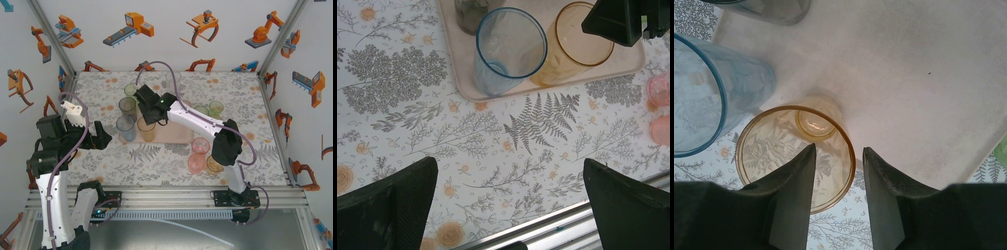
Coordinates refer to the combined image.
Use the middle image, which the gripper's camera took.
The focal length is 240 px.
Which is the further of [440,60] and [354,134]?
[440,60]

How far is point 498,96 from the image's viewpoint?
39.7 cm

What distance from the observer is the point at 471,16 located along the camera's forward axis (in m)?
0.34

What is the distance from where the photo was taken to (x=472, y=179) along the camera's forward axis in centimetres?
37.8

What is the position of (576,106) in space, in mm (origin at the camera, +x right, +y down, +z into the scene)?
(136, -34, 437)

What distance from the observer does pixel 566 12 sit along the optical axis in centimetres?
29.3

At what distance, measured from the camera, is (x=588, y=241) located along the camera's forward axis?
0.41m

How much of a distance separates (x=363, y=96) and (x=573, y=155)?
35.7 cm

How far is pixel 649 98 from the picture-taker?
1.570ft

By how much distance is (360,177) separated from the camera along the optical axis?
341 mm

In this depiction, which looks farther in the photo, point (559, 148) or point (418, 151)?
point (559, 148)

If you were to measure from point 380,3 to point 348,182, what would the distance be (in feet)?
0.91

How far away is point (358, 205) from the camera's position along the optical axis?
0.07 m

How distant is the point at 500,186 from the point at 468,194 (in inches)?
2.06

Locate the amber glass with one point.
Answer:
[572, 48]

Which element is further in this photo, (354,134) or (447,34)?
(447,34)

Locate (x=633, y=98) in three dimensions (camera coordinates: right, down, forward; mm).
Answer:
(261, -53, 469)

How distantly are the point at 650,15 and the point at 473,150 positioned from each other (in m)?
0.29
